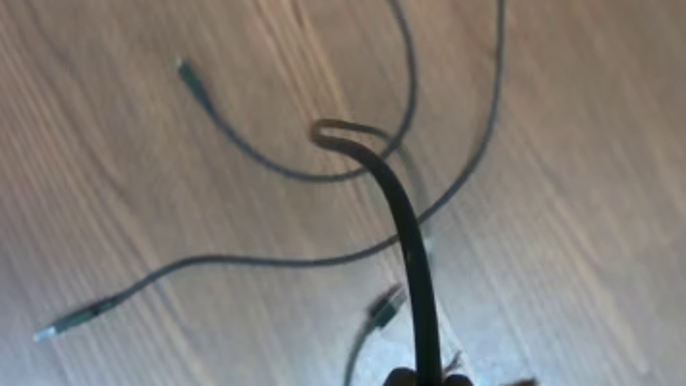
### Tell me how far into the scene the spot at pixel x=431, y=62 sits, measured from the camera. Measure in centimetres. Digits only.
46.5

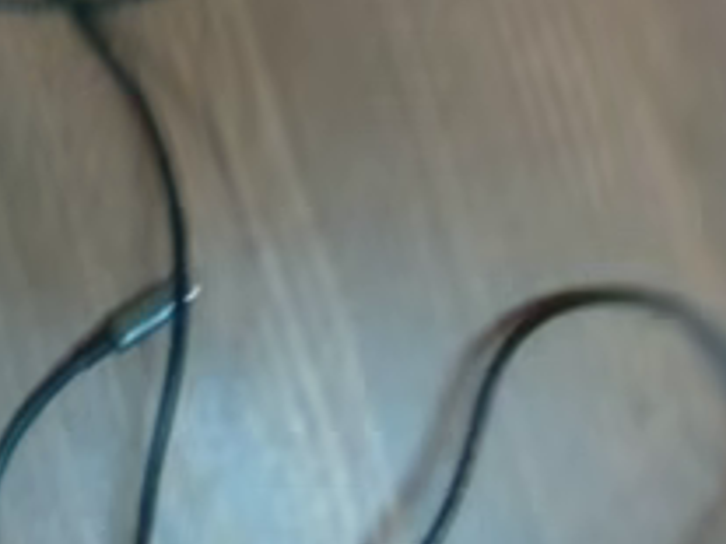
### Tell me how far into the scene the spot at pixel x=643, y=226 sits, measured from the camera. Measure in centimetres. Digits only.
38.7

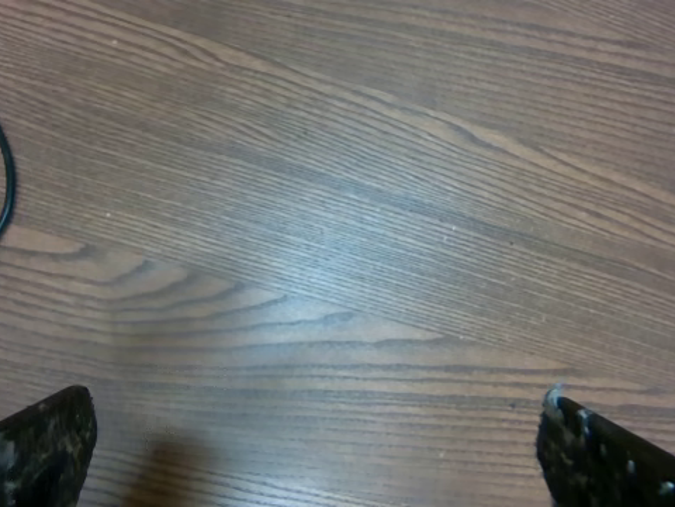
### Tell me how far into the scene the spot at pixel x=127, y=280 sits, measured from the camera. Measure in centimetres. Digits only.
29.3

